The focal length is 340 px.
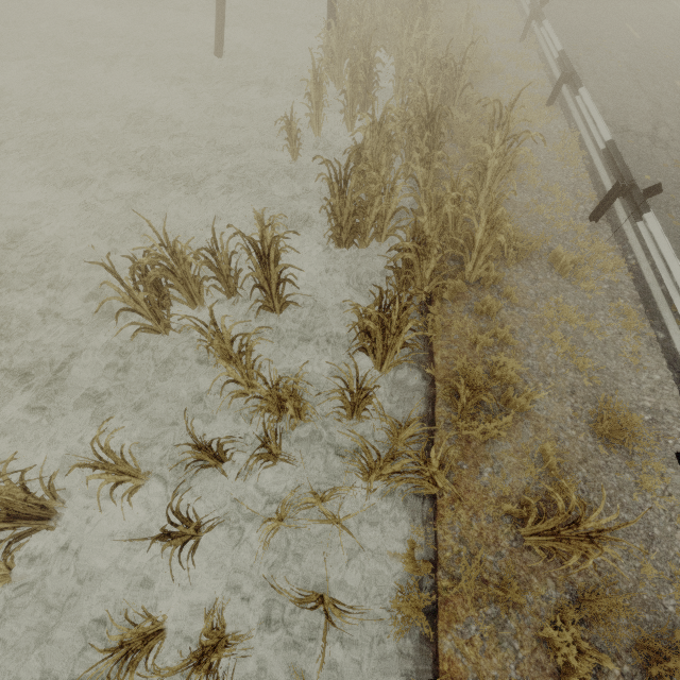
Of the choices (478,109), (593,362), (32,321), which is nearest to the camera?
(593,362)

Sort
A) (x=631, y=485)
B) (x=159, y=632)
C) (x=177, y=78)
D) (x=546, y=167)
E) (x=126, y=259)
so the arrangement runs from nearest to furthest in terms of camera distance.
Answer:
(x=159, y=632) → (x=631, y=485) → (x=126, y=259) → (x=546, y=167) → (x=177, y=78)

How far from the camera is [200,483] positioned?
181 inches

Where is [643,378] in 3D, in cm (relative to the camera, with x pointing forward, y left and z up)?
(526, -469, -60)

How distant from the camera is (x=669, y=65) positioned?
11.3 metres

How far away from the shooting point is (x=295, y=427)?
4.86 meters

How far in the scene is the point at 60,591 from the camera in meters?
3.97

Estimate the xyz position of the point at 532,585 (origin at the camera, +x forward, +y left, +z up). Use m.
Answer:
(3.82, -2.17, -2.76)

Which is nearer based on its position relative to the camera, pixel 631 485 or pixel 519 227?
pixel 631 485

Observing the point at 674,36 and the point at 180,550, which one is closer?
the point at 180,550

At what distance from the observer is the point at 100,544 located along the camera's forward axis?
422 cm

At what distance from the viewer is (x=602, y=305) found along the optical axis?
6027mm

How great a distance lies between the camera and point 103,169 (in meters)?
8.06

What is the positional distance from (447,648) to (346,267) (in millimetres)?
5719

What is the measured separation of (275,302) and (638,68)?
1453cm

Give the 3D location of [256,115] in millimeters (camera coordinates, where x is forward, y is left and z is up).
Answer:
(9578, 2350, 6331)

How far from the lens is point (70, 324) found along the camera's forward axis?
5828 millimetres

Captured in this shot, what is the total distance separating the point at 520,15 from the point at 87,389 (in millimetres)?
20026

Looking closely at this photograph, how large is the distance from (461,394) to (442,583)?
2117 mm

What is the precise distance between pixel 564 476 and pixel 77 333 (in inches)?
305

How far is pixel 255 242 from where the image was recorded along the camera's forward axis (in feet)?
14.8

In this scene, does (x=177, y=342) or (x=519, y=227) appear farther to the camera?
(x=519, y=227)

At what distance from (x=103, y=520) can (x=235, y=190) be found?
265 inches
